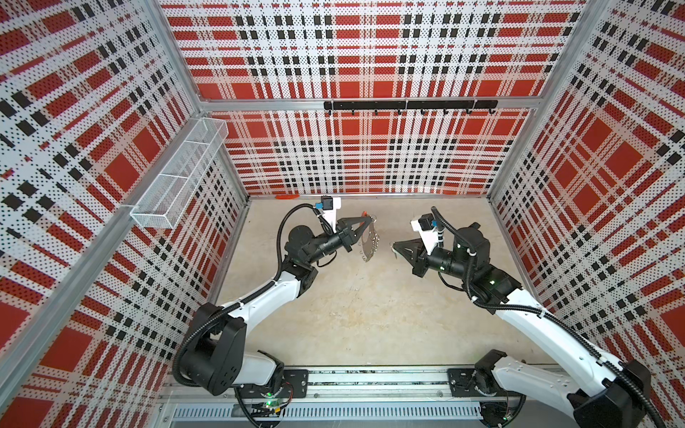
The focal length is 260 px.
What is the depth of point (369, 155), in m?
1.142
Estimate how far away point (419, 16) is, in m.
0.742
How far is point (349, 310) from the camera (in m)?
0.890
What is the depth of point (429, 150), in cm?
111.9
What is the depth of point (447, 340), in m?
0.828
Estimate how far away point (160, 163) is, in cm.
73.8
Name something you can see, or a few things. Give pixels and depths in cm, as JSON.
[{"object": "aluminium base rail", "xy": [347, 396], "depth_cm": 73.8}, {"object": "black hook rail", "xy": [352, 106], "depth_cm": 90.9}, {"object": "white wire mesh basket", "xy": [177, 183], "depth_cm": 75.8}]
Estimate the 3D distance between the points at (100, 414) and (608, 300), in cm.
126.2
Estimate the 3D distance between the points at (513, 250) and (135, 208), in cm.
129.6
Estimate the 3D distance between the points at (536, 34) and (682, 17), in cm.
30.9
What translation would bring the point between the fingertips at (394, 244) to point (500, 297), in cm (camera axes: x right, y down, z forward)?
17.6, 8.5, -19.4
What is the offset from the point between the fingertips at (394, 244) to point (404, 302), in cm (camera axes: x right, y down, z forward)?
6.4, 22.0, 20.7
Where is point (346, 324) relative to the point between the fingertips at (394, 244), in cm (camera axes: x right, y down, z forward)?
-13.5, 27.7, 16.0
